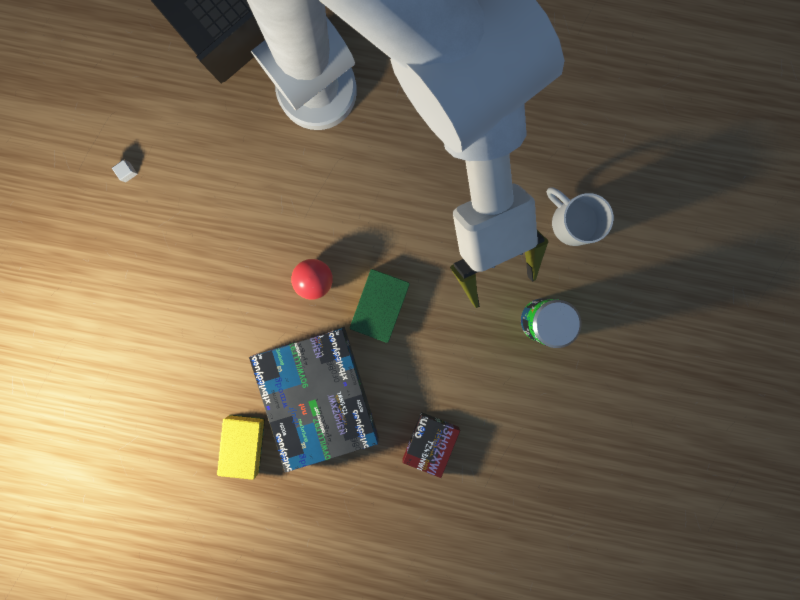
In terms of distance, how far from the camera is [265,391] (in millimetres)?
1052

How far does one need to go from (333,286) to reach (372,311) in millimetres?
84

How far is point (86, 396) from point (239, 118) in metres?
0.54

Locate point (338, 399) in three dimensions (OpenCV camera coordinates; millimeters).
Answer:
(-99, 161, 1052)

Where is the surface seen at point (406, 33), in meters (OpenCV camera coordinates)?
(0.005, -0.199, 0.487)

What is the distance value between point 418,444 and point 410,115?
54.8 centimetres

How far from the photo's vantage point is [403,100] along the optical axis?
1092mm

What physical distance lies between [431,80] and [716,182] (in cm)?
77.6

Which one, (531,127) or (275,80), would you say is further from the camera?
(531,127)

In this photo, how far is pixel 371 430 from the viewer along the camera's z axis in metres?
1.05

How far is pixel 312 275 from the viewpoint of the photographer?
40.70 inches

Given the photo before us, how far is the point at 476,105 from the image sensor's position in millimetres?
521

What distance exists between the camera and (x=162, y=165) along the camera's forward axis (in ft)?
3.59

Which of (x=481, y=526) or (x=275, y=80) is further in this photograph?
(x=481, y=526)

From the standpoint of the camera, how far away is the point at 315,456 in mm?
1055

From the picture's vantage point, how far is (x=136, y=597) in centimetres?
111.3

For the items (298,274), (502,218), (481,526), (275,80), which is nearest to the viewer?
(502,218)
